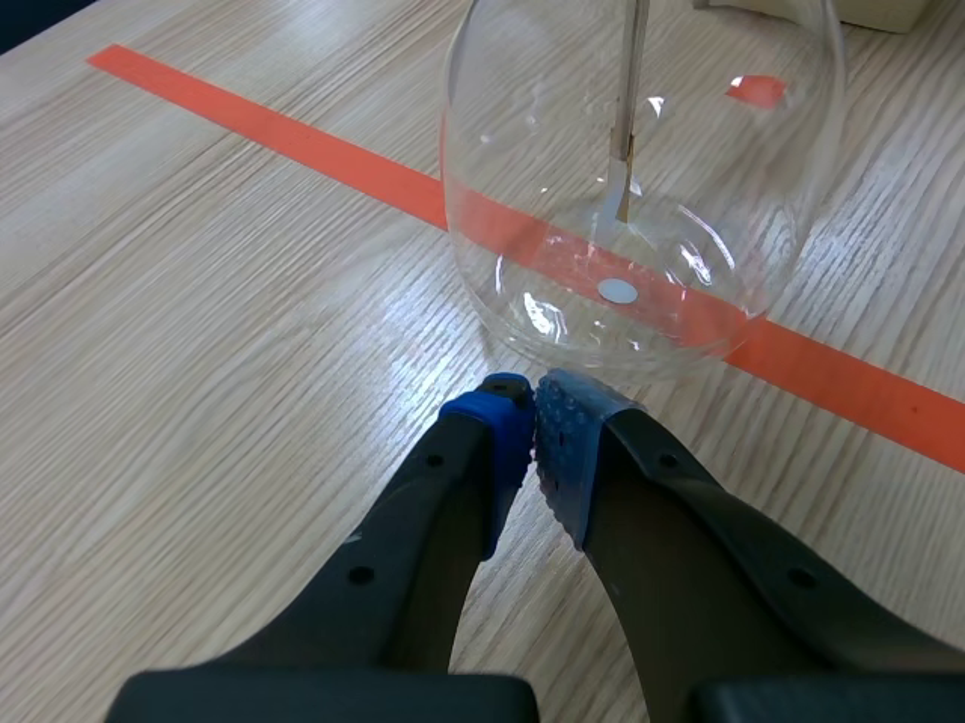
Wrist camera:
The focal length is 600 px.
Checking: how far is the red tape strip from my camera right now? 149 millimetres
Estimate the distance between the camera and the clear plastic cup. 201 millimetres
